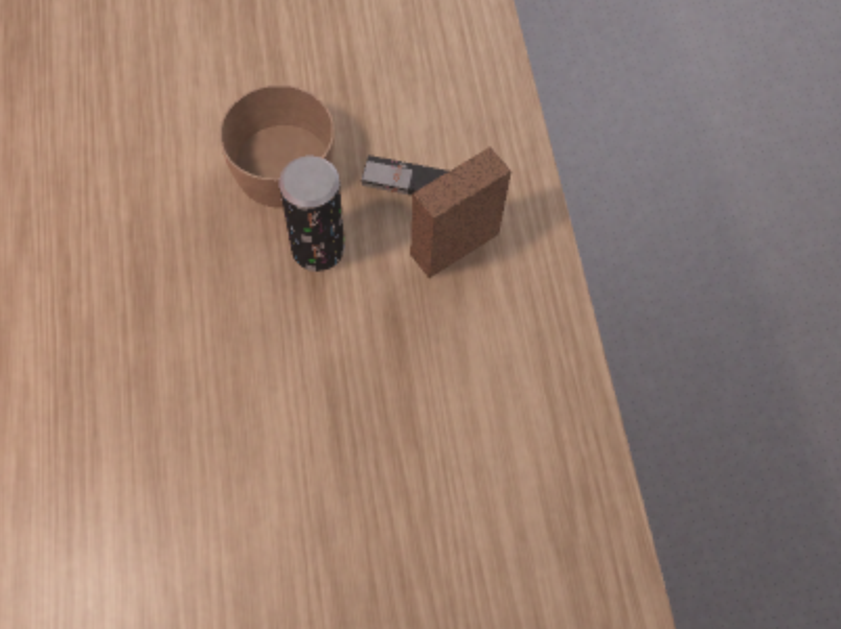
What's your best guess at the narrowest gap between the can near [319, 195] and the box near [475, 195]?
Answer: 6.5cm
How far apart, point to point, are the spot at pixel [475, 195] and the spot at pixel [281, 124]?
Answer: 26.6cm
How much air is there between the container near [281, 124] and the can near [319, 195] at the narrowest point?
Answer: 2.1cm
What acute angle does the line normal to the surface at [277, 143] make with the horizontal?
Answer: 90°
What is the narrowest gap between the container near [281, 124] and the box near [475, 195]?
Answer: 11.0cm
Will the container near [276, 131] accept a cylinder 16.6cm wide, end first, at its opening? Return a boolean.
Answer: False
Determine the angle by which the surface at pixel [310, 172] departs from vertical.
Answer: 90°
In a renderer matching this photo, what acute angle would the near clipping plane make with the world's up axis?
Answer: 66°
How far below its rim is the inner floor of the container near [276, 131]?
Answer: 6.0cm
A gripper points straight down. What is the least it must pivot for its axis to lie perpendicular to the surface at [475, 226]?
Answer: 90°
